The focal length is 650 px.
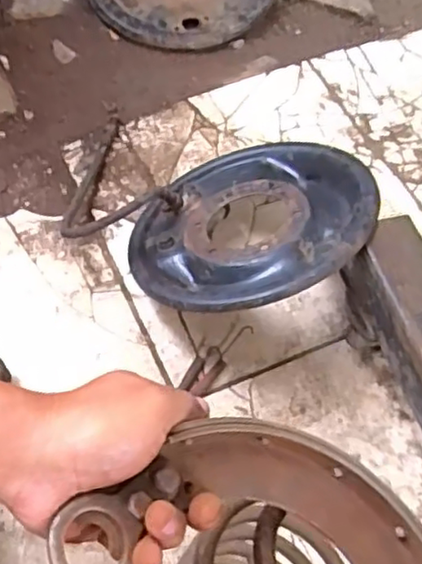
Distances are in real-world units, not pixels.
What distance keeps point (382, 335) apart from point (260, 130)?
381 millimetres

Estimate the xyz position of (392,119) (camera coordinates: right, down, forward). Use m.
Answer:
(0.247, -0.230, 0.957)

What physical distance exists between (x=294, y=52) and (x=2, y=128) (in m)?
0.445

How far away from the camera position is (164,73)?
95.7 centimetres

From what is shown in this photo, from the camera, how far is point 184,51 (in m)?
0.975

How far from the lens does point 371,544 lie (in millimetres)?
377

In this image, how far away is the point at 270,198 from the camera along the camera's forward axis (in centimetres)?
87.7

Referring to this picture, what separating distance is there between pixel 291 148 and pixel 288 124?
156mm

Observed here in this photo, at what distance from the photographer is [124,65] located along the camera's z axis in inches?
37.96

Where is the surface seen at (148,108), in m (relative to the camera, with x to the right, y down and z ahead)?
(-0.092, -0.250, 0.923)

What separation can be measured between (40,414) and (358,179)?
1.663 feet

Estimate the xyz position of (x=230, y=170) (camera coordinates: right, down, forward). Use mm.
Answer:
(20, -140, 822)

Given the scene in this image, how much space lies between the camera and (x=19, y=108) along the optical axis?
892 millimetres

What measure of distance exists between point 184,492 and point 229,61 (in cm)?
76.8

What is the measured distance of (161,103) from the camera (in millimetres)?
928

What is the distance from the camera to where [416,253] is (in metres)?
0.655

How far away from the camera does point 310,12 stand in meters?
1.019

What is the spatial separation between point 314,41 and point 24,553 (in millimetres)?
799

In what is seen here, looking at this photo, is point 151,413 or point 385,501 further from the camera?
point 385,501
